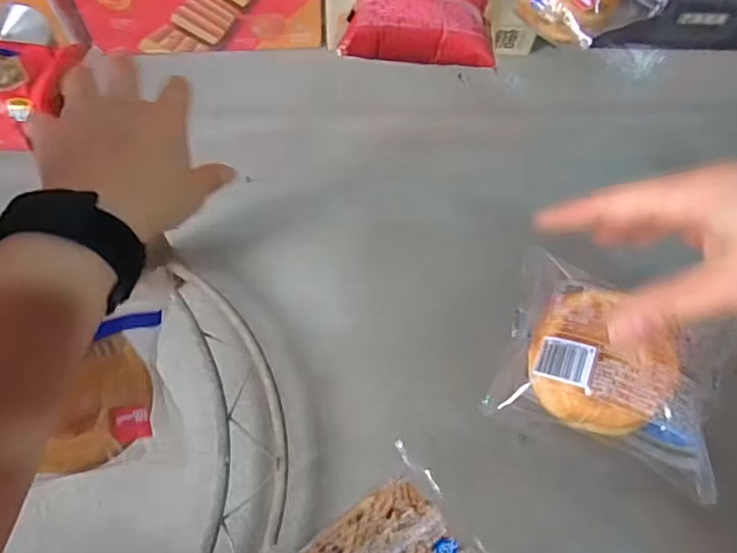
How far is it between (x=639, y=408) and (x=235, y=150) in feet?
2.828

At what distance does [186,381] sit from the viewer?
0.773 m

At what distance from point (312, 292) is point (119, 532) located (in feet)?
1.327

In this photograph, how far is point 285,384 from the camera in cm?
80.9

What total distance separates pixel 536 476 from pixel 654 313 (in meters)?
0.575

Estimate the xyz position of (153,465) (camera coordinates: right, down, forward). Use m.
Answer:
(-0.286, 0.251, 0.757)

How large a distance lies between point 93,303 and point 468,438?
641 millimetres

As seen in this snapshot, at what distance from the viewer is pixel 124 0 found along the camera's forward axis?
3.184 feet

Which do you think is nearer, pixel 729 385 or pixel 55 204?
pixel 55 204

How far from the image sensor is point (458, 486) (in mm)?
790

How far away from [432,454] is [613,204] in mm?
588

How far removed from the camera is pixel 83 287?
243mm

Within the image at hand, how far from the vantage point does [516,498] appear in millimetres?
774

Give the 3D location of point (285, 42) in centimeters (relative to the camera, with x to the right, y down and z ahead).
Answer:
(-15.9, -44.6, 107.3)

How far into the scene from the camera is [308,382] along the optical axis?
80.5 centimetres

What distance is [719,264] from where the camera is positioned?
244mm

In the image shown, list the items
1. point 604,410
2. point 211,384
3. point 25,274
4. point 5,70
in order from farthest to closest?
point 211,384, point 5,70, point 604,410, point 25,274

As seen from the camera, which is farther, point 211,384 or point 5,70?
point 211,384

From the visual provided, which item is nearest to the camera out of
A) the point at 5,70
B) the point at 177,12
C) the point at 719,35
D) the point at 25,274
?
the point at 25,274

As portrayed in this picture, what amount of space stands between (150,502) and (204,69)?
672 millimetres

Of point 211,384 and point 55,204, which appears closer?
point 55,204

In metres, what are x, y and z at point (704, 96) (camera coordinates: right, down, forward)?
(0.689, -0.370, 1.175)

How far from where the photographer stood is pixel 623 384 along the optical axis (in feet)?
0.957
